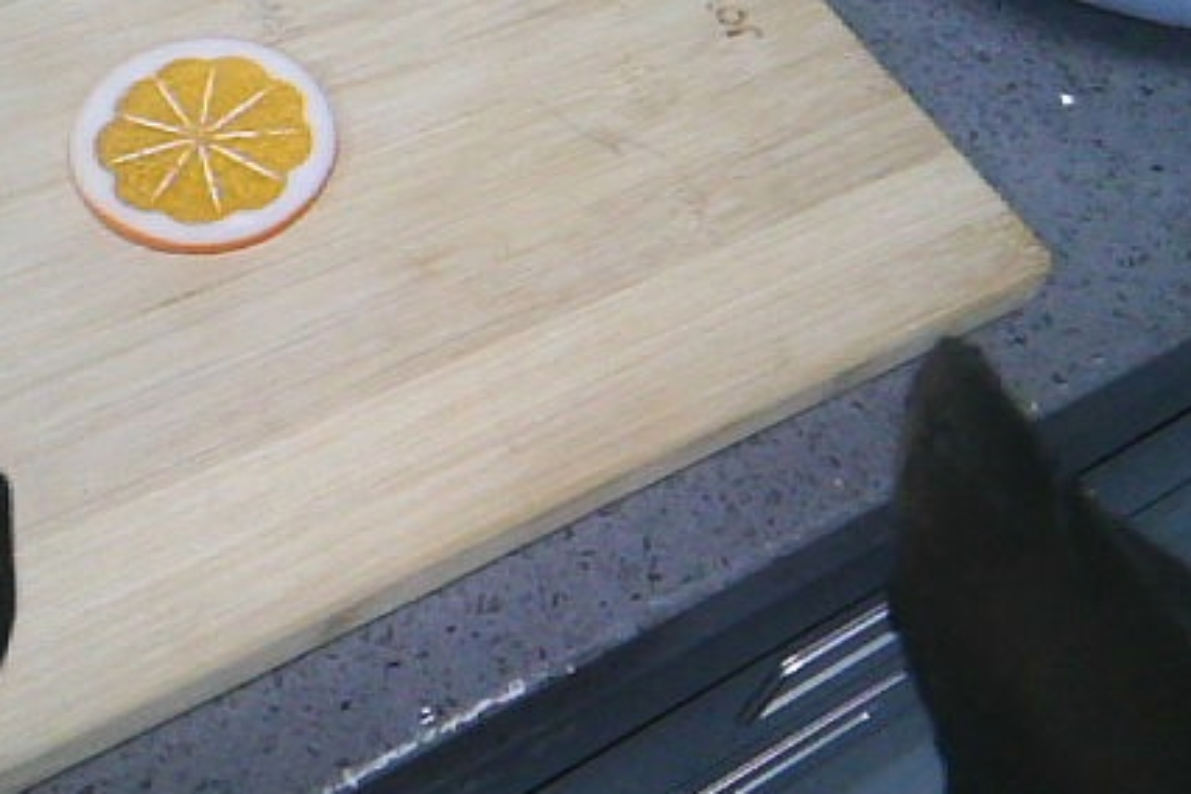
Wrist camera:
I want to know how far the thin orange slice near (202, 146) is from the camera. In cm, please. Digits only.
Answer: 30.0
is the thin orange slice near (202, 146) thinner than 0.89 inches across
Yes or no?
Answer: No.
